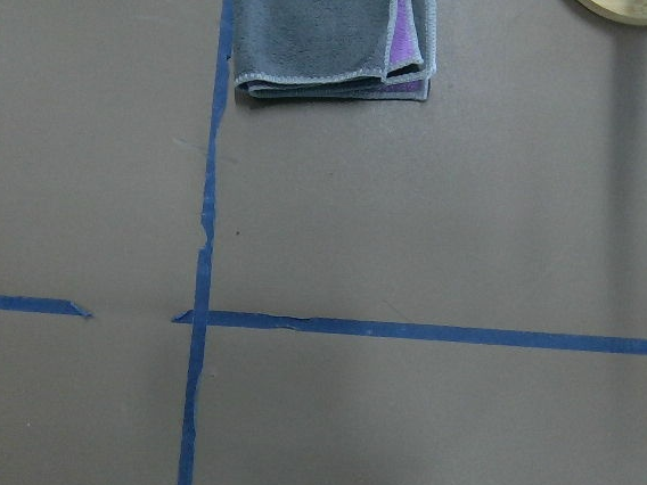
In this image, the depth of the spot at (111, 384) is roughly 35.3cm.
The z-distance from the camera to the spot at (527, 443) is 33.1cm.
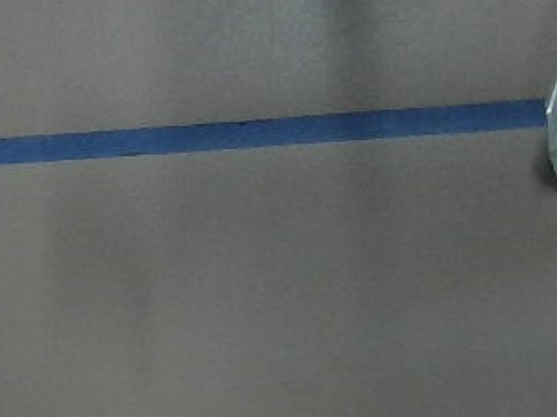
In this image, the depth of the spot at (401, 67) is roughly 30.1cm.
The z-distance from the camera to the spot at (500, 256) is 28.9cm.
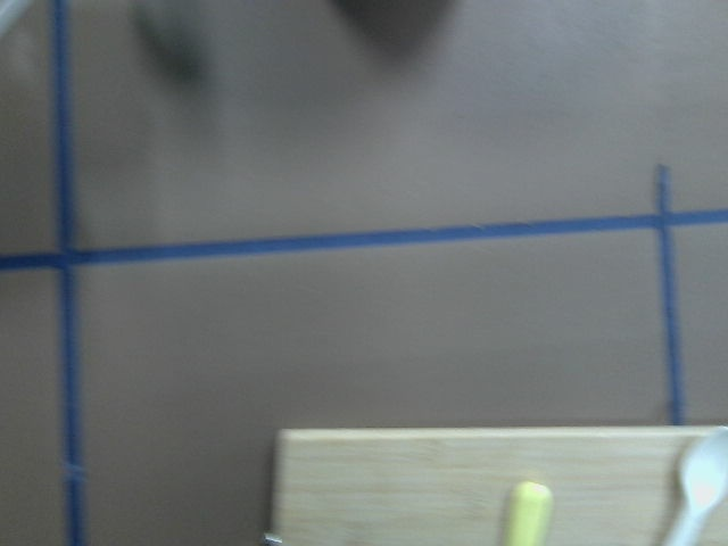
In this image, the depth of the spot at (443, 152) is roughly 36.3cm.
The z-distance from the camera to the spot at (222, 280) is 34.7cm.
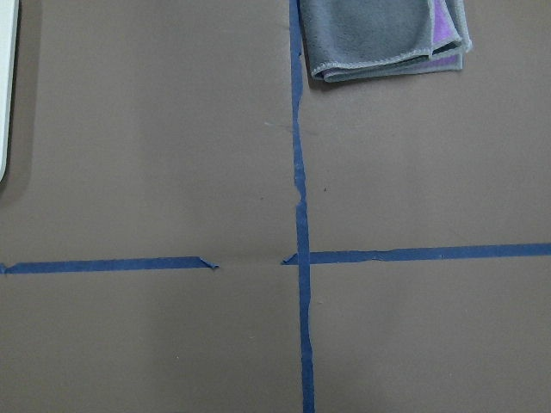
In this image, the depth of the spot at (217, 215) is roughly 34.6cm.
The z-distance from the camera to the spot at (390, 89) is 34.4cm.
